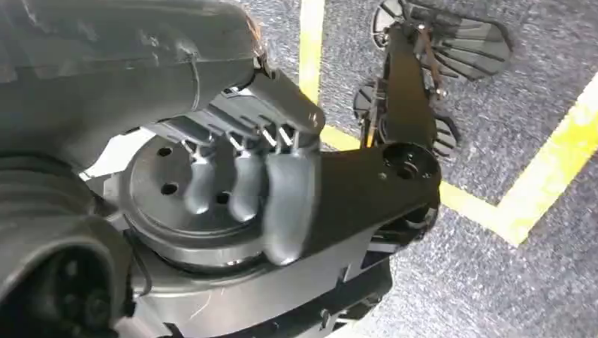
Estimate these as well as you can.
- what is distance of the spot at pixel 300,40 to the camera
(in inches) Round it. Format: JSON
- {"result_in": 28}
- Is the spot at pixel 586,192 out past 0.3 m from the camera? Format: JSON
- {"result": true}
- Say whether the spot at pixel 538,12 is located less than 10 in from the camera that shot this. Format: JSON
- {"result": false}
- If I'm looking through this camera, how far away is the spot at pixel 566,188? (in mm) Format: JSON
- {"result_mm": 551}
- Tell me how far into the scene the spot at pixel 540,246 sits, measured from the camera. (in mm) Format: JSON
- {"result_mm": 649}
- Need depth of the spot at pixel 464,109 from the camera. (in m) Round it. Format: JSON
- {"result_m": 0.58}
